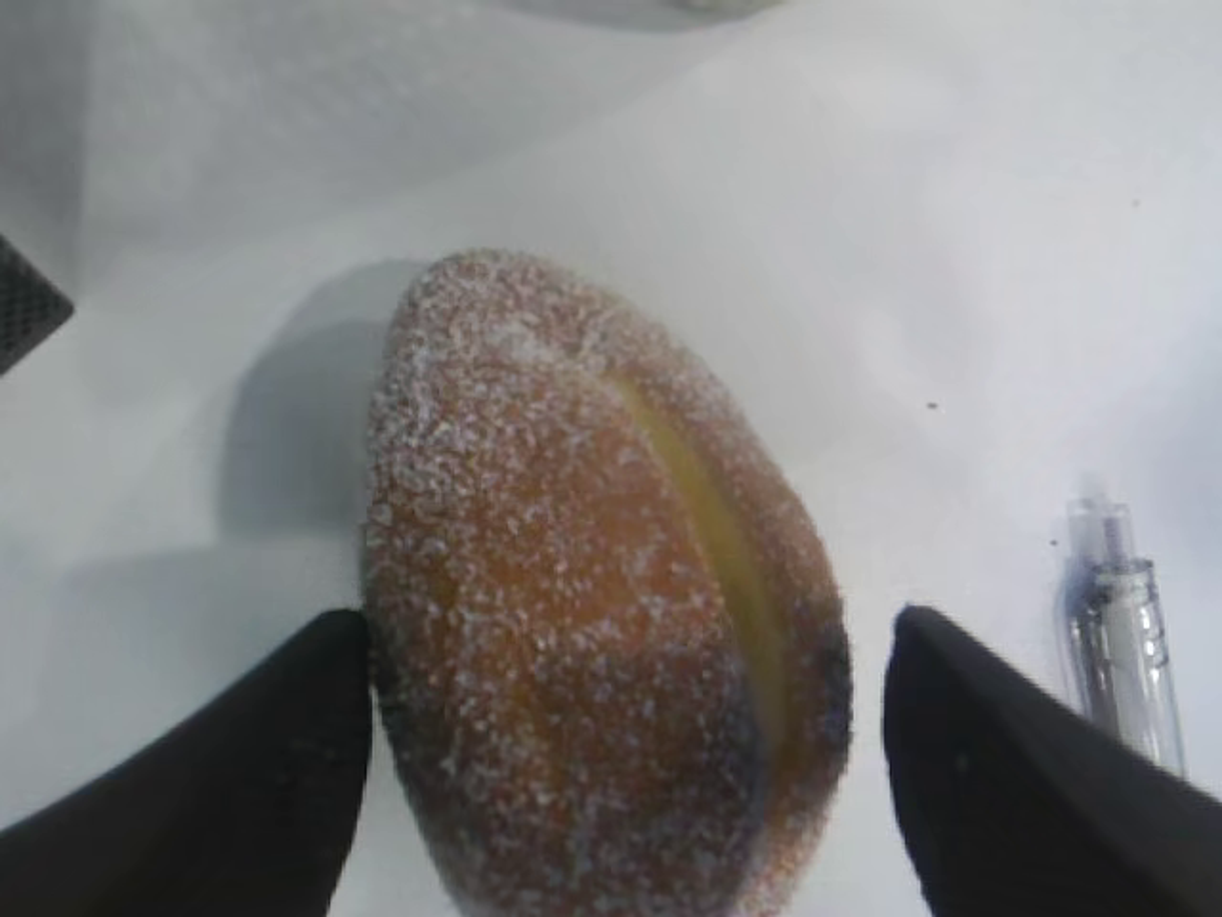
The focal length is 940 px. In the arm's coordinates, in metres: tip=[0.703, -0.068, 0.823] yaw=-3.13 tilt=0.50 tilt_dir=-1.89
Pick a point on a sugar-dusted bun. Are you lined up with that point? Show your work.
Sugar-dusted bun: at (594, 612)
Spot straight below the gripper: (630, 675)
Offset right in the picture ≈ -0.009 m
Offset up in the picture ≈ 0.010 m
Picture right, in the arm's axes = (cos(yaw), sin(yaw)) = (cos(-3.13), sin(-3.13)) = (-1.000, -0.012)
Picture up, in the arm's axes = (-sin(yaw), cos(yaw)) = (0.012, -1.000)
Move = offset right × picture right + offset up × picture up = -0.009 × (-1.000, -0.012) + 0.010 × (0.012, -1.000) = (0.009, -0.010) m
New position = tip + move = (0.703, -0.068) + (0.009, -0.010) = (0.712, -0.078) m
Length of the move = √(0.009² + (-0.010)²) = 0.013 m
Lined up (within 0.02 m)? 0.013 < 0.02, so yes
